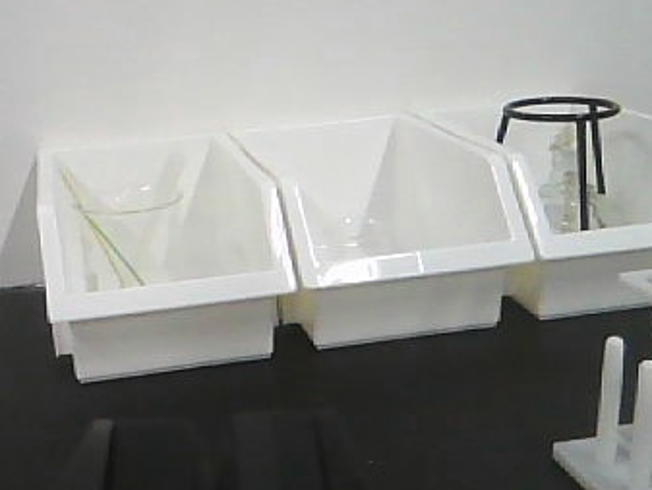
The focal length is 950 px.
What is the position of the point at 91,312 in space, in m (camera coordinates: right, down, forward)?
(-0.140, 0.041, 0.560)

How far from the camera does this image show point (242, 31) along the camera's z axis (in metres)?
0.777

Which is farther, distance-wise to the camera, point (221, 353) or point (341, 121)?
point (341, 121)

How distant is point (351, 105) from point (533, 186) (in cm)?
21.4

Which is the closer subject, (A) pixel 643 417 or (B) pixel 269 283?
(A) pixel 643 417

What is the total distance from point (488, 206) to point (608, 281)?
9.8 centimetres

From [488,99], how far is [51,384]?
46.4cm

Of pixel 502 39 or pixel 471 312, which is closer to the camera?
pixel 471 312

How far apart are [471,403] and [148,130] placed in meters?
0.362

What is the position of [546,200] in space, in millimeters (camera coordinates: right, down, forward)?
(163, -33, 740)

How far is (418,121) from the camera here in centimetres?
80.1

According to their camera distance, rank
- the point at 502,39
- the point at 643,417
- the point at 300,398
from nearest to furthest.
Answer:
the point at 643,417
the point at 300,398
the point at 502,39

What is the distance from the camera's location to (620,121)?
799 mm

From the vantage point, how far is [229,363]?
2.045 ft

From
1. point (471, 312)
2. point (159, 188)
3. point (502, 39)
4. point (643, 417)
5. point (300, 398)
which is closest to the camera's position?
point (643, 417)

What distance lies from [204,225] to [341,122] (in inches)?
6.15

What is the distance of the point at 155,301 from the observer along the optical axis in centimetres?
57.2

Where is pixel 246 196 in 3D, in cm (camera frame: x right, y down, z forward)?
(-5.4, -3.3, 65.0)

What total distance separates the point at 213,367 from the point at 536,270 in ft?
0.752

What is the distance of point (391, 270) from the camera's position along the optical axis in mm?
616

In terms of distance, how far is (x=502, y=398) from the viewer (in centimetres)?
57.6

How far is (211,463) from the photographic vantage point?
515mm

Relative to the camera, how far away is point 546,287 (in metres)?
0.673
